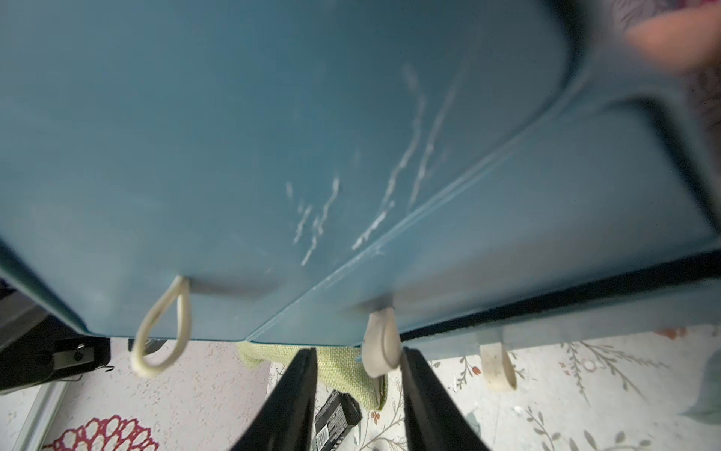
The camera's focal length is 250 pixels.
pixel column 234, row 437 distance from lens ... 578 mm
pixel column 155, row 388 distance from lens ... 534 mm
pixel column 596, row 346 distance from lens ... 132 mm
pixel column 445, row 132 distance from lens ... 37 mm
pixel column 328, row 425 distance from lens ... 299 mm
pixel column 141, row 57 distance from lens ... 31 mm
